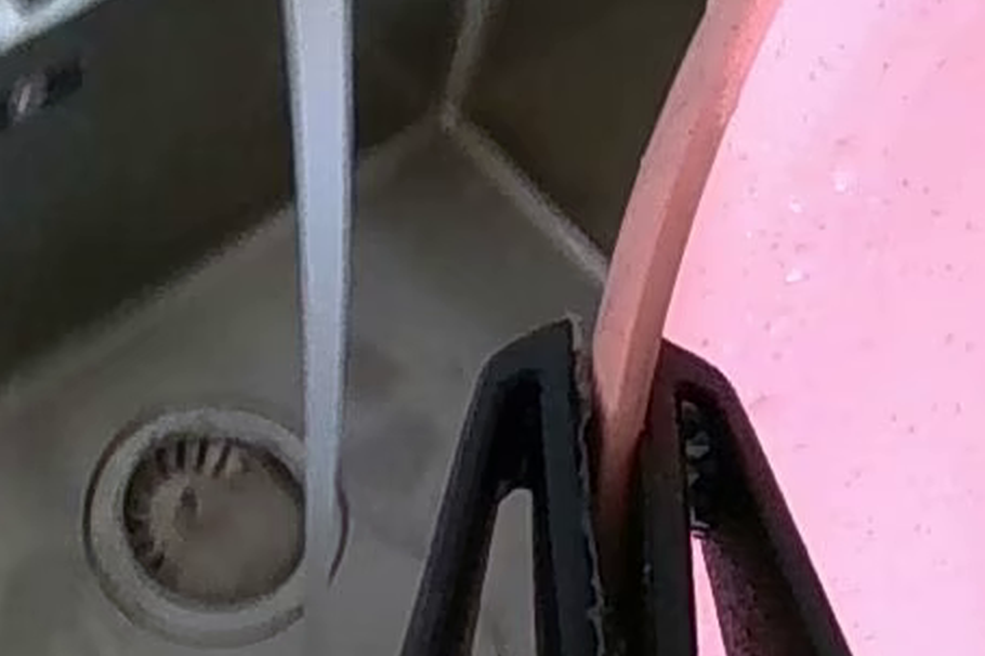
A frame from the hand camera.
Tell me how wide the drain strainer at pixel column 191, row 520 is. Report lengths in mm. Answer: I'd put it at 98 mm.
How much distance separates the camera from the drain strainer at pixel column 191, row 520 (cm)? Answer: About 64.4 cm from the camera.
